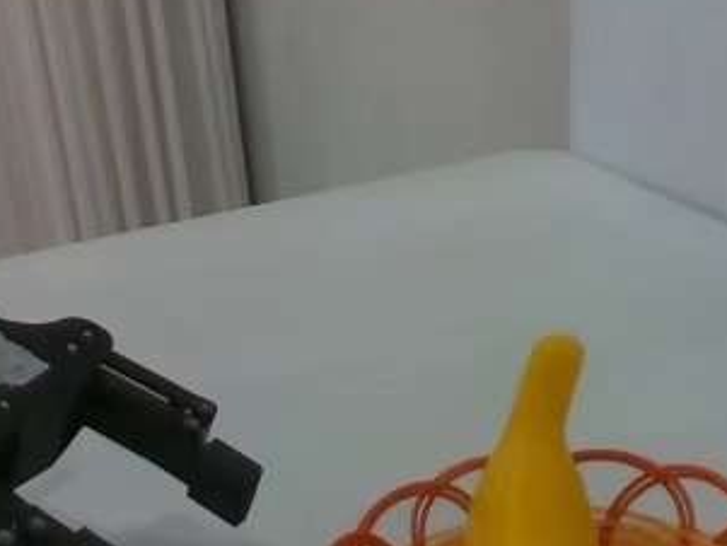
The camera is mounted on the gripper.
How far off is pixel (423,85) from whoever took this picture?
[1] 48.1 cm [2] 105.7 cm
[2] 105.7 cm

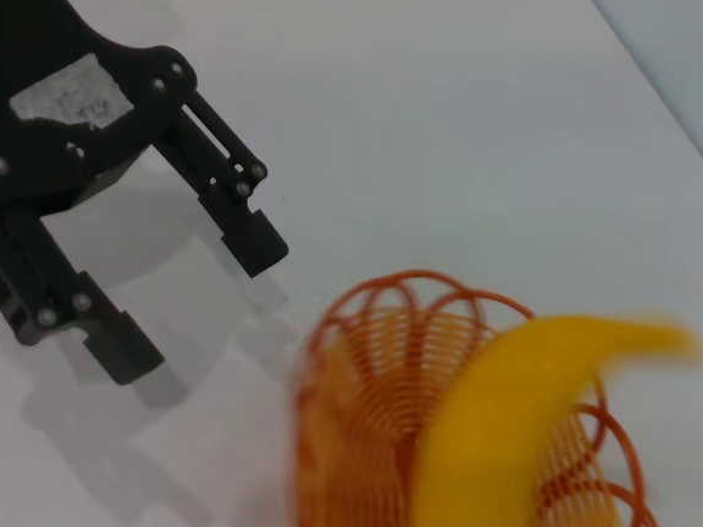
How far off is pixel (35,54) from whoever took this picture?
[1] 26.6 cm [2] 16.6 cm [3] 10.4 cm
[2] 16.6 cm

